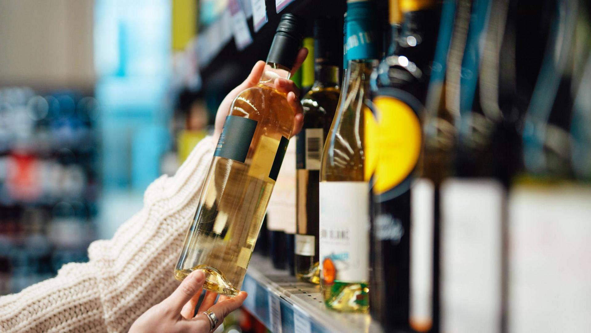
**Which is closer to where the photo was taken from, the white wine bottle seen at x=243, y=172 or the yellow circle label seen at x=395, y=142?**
It's the yellow circle label.

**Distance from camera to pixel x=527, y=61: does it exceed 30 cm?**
Yep

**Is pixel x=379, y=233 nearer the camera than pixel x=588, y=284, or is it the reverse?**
Should be pixel x=588, y=284.

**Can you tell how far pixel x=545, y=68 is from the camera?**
The camera is 53 cm from pixel x=545, y=68.

